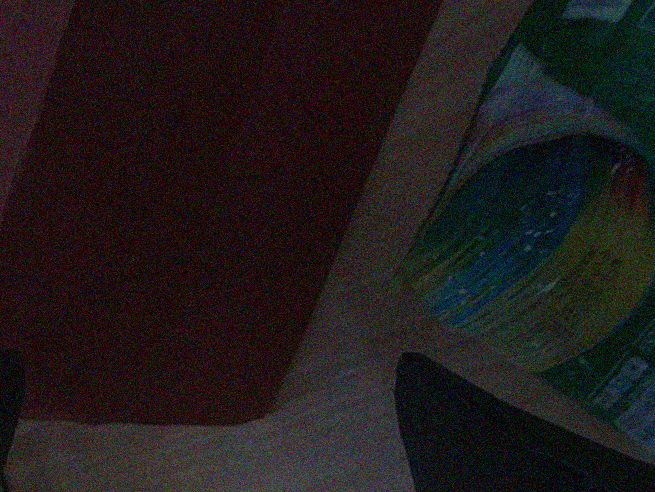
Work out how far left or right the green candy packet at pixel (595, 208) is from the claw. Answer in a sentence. The left/right gap between the gripper fingers and the green candy packet at pixel (595, 208) measures 3.3 inches to the right.
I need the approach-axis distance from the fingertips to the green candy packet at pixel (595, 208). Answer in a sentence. The remaining forward travel before the fingers are even with the green candy packet at pixel (595, 208) is 0.7 inches.
